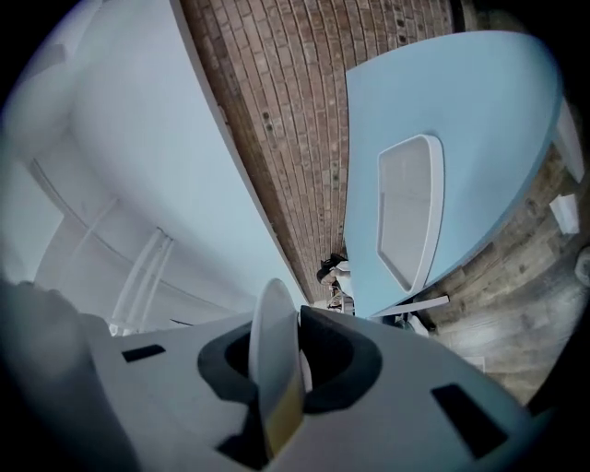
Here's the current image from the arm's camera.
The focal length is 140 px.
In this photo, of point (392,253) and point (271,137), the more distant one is point (271,137).
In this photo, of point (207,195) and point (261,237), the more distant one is point (261,237).
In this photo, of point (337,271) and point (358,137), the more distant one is point (337,271).
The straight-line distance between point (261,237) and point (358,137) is 105.2 cm.
